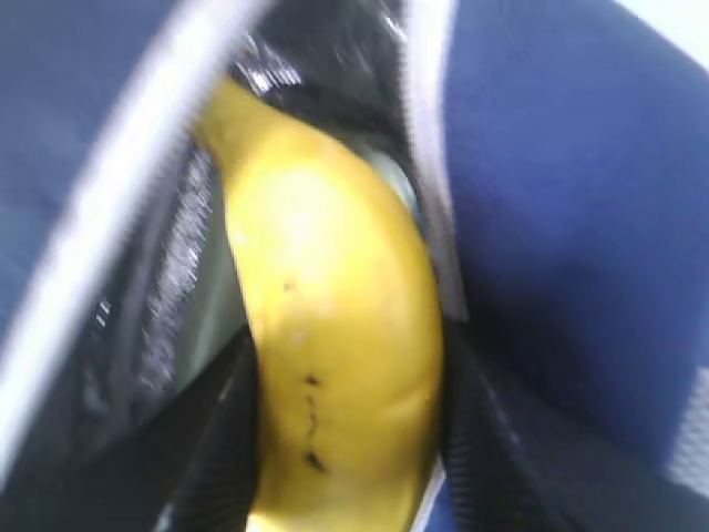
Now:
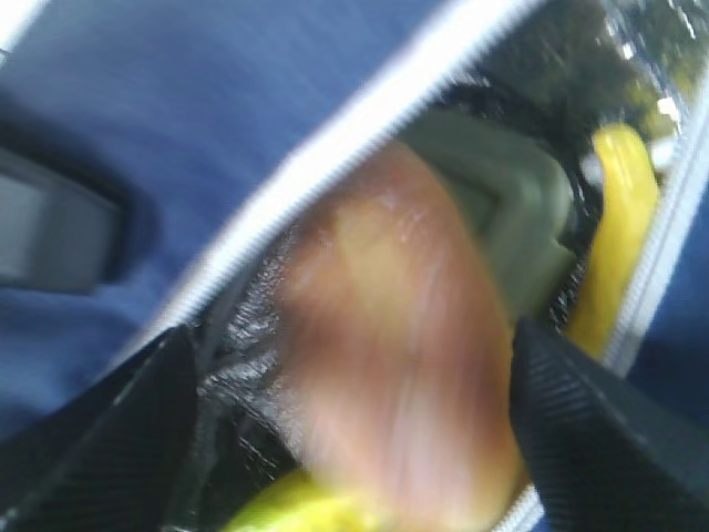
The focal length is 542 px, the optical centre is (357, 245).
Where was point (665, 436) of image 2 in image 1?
on the gripper
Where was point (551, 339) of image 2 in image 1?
on the gripper
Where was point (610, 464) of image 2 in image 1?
on the gripper
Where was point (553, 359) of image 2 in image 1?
on the gripper
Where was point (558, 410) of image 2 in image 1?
on the gripper
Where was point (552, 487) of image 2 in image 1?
on the gripper
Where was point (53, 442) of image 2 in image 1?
on the gripper
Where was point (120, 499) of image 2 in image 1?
on the gripper
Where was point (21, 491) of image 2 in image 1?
on the gripper
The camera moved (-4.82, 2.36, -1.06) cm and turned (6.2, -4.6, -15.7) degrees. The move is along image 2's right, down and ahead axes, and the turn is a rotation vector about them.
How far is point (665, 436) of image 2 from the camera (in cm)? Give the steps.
In image 1: it moves with the camera, so can't triangulate
Depth ~ 7.6 cm
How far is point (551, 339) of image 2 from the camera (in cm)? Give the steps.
In image 1: it moves with the camera, so can't triangulate
Depth ~ 10.5 cm
